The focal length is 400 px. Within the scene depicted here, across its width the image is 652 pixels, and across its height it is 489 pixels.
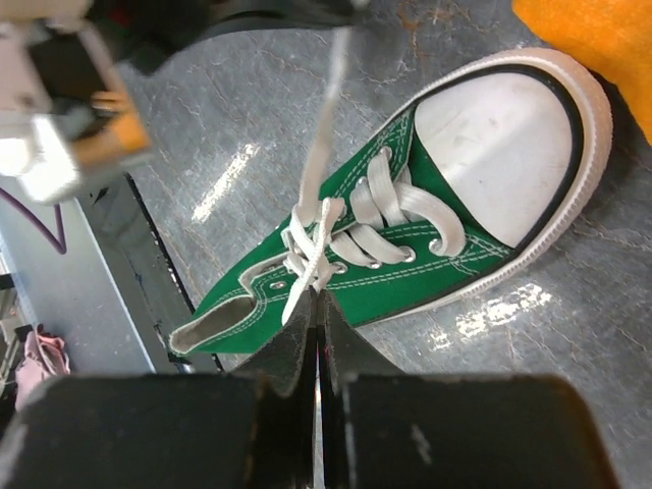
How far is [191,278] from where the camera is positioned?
372mm

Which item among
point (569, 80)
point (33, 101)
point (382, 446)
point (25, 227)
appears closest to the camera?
point (382, 446)

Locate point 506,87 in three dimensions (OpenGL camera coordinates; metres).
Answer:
(0.066, 0.057, -0.143)

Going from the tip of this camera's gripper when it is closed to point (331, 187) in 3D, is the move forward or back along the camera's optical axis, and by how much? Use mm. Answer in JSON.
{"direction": "forward", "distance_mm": 51}

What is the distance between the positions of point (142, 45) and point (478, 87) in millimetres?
123

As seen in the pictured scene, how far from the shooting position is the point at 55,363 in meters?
0.626

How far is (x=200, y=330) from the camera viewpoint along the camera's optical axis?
0.832ft

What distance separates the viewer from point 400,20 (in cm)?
20.3

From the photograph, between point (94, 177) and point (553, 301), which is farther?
point (553, 301)

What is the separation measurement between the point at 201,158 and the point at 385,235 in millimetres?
207

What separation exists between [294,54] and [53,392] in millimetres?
252

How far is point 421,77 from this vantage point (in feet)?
0.665

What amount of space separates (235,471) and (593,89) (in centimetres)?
16.2

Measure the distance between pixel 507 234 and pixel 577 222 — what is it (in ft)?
0.133

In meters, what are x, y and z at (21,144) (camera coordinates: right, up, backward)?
(-0.072, 0.024, -0.094)

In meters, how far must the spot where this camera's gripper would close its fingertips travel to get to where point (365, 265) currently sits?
0.047

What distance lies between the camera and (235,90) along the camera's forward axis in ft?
0.943

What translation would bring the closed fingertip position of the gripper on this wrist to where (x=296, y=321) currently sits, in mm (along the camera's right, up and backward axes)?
(-6, 0, 39)

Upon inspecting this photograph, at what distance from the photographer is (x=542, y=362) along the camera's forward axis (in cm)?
19.3

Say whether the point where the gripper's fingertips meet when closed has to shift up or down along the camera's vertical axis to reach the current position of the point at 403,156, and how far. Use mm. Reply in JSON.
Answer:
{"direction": "up", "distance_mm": 58}

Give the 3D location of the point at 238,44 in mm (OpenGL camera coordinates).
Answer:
(-60, 140, -276)

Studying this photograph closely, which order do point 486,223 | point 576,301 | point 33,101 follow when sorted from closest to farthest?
point 33,101 < point 486,223 < point 576,301

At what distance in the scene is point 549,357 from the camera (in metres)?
0.191

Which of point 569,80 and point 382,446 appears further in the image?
point 569,80

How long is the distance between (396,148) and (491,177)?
0.134 feet

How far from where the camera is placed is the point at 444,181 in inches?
6.38

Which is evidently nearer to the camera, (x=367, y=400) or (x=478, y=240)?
(x=367, y=400)
